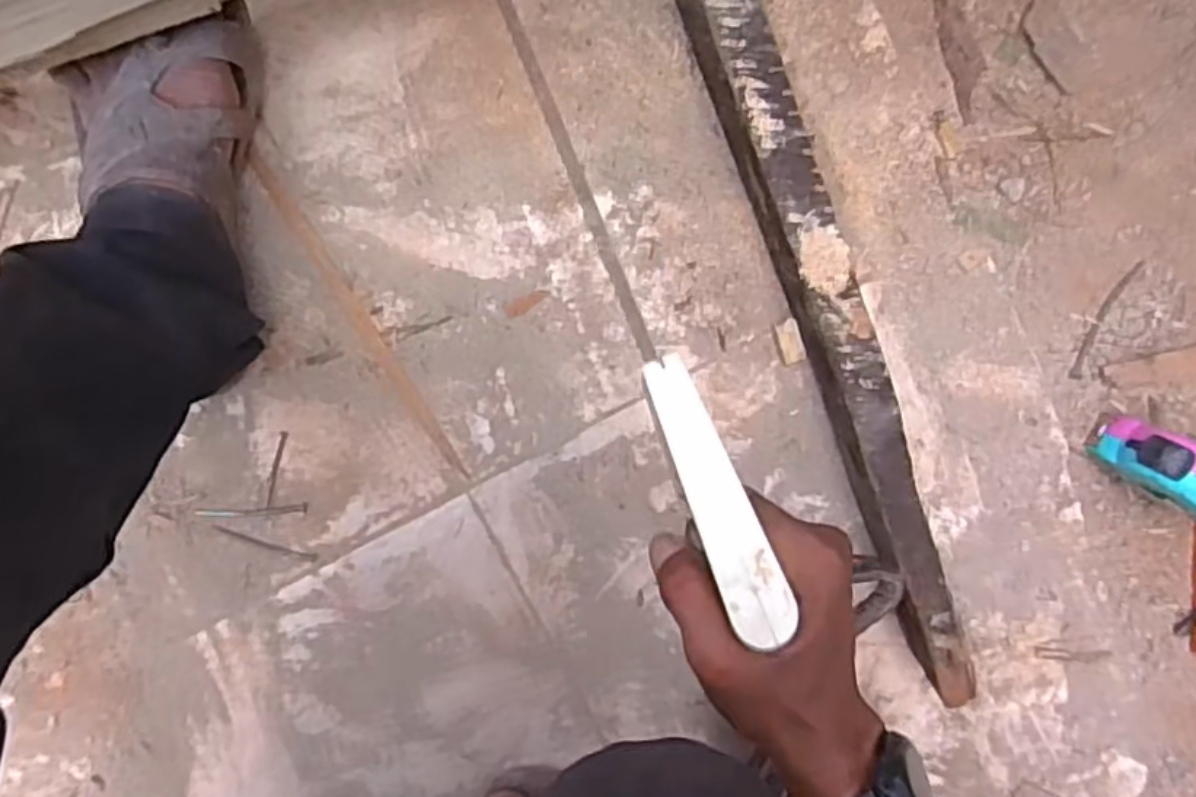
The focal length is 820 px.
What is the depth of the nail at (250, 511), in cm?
55.2
